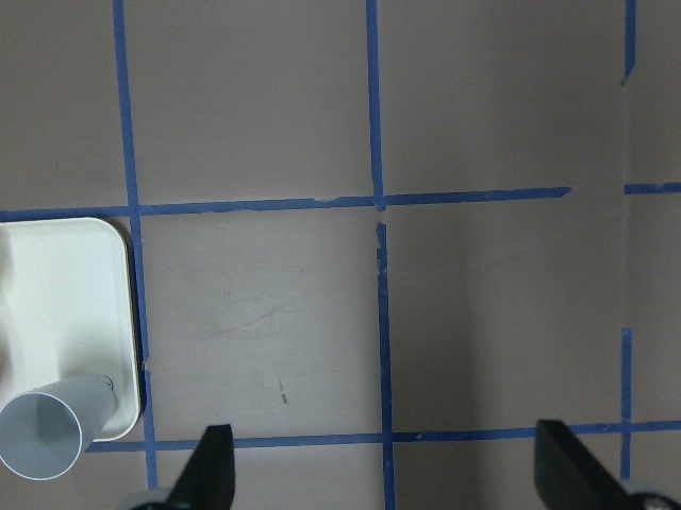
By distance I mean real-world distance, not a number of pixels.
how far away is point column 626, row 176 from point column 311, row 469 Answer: 427 millimetres
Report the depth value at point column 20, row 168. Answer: 480 millimetres
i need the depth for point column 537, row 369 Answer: 494 millimetres
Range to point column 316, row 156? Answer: 477 millimetres
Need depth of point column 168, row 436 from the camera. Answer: 503 millimetres
